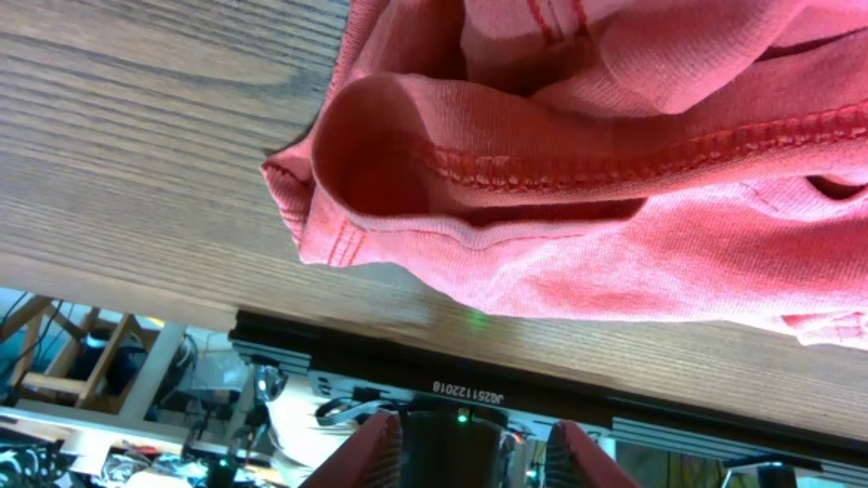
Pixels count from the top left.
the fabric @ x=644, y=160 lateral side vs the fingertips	right
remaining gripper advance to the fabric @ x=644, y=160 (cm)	0.9
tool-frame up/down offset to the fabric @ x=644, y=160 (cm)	5.3 up
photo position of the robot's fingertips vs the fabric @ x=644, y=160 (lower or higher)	lower
